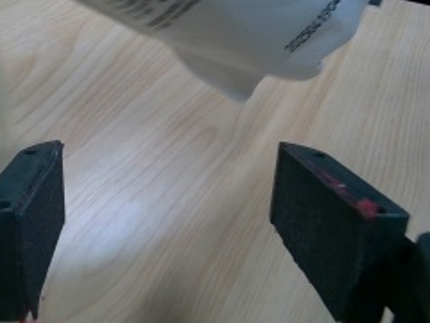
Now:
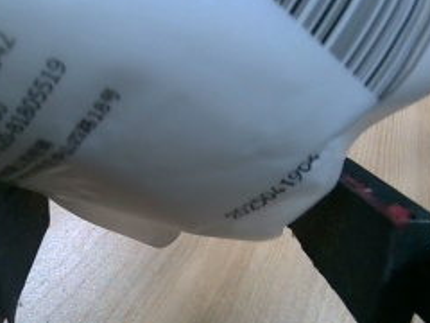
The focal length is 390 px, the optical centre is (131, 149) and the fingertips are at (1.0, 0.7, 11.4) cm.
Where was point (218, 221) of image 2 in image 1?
[281, 54]
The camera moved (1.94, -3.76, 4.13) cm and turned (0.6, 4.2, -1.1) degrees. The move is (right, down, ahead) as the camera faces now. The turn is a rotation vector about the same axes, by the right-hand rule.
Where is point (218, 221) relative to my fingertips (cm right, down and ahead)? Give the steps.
In image 1: (281, 54)
Lens distortion: small
Without the rotation = (281, 54) rotated by (-0.6, -4.2, 1.1) degrees = (250, 63)
Parallax in y = 63 - 221 = -158 px
Pixels from centre = 63 - 149 = -86 px
Depth = (focal length * move down - pixels from centre * move ahead) / parallax = (390 * (-3.76) - (-86) * 4.13) / (-158) = (-1466.4 - (-355.18)) / (-158) = -1111.22 / (-158) = 7.0 cm
Right of the camera = (x - centre x) * depth / focal length = (218 - 131) * 7.0 / 390 = 1.6 cm
Down from the camera = (y - centre y) * depth / focal length = (221 - 149) * 7.0 / 390 = 1.3 cm
Offset = (right, down, depth) - fingertips = (1.6, 1.3, 7.0) - (1.0, 0.7, 11.4) = (0.6, 0.6, -4.4) cm
Between the fingers? maybe
